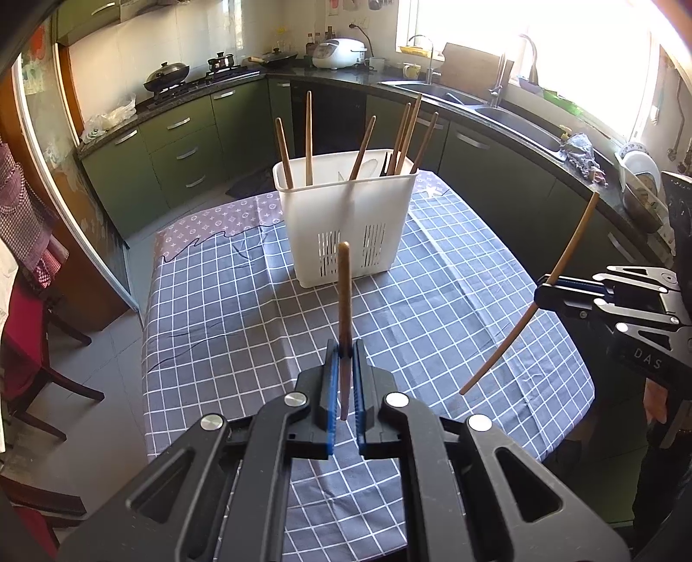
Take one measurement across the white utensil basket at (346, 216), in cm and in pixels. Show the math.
True size ≈ 13.5 cm
Opposite edges: (285, 227), (410, 200)
Size in pixels = sqrt((410 - 285)^2 + (227 - 200)^2) = 128 px
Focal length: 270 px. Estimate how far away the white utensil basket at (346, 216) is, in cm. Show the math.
Depth = focal length * true size / size in pixels = 270 * 13.5 / 128 = 28.5 cm
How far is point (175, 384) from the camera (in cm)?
26.2
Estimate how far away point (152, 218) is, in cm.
141.5
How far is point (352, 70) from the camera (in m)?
1.19
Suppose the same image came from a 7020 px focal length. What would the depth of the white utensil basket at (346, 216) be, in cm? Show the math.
Depth = focal length * true size / size in pixels = 7020 * 13.5 / 128 = 740.4 cm
